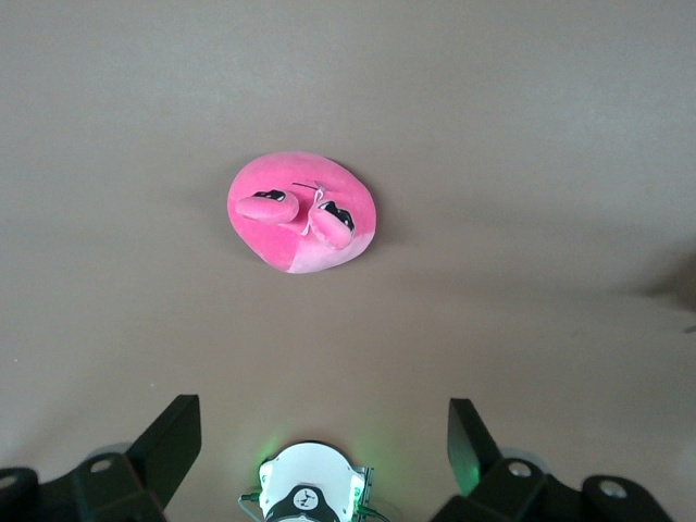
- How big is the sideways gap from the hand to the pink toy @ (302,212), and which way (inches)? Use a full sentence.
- The lateral move that lines the hand up with the pink toy @ (302,212) is 1.7 inches to the left.
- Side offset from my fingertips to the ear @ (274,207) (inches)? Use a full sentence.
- Compared with the fingertips, the ear @ (274,207) sits off to the side by 2.6 inches to the left.
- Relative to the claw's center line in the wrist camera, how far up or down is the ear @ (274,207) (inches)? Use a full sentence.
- The TCP, moving up or down in the tool frame to center on the ear @ (274,207), needs to go 3.8 inches up.
